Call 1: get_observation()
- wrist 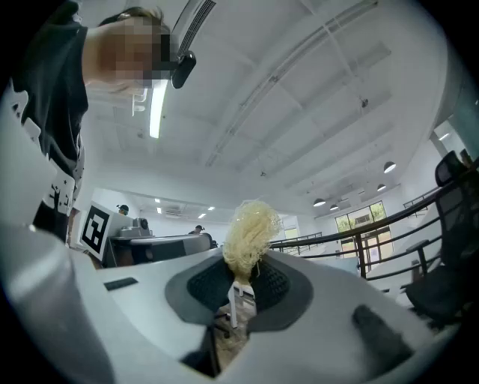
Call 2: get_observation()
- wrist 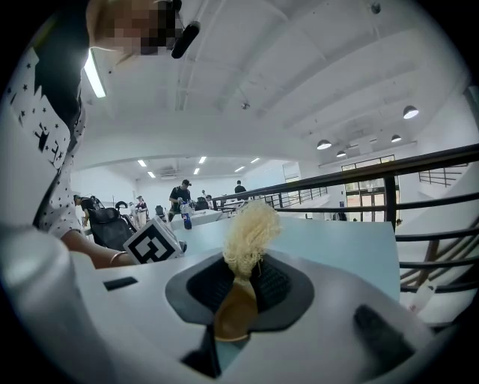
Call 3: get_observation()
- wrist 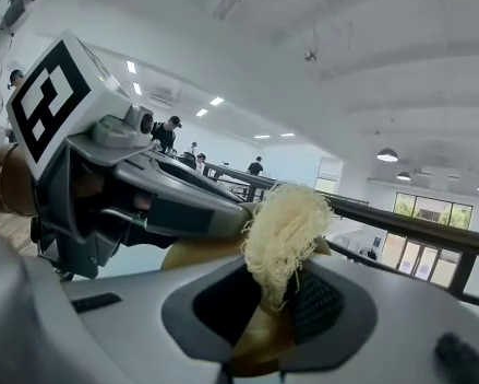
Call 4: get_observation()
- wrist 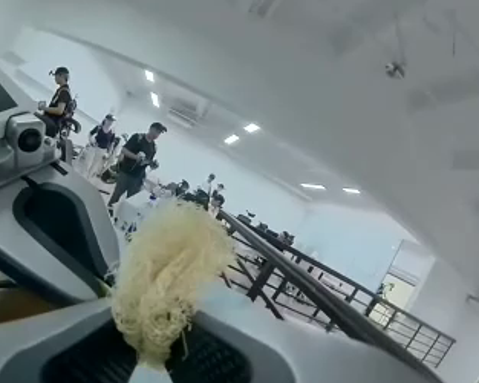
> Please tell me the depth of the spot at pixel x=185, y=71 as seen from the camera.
Estimated at 8.7 ft.
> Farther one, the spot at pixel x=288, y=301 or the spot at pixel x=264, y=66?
The spot at pixel x=288, y=301, by depth.
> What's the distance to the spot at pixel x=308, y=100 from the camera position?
That's 10.0 ft.
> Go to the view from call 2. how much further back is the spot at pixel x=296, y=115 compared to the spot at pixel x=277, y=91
About 3.4 ft further away.
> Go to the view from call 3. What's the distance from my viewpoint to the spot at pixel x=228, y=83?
About 8.4 ft.
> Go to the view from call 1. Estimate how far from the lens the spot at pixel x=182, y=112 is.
Roughly 6.4 ft.
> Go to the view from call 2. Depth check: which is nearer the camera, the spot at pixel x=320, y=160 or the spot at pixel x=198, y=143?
The closer one is the spot at pixel x=198, y=143.
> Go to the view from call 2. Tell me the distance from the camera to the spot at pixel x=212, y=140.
9.8 ft from the camera.
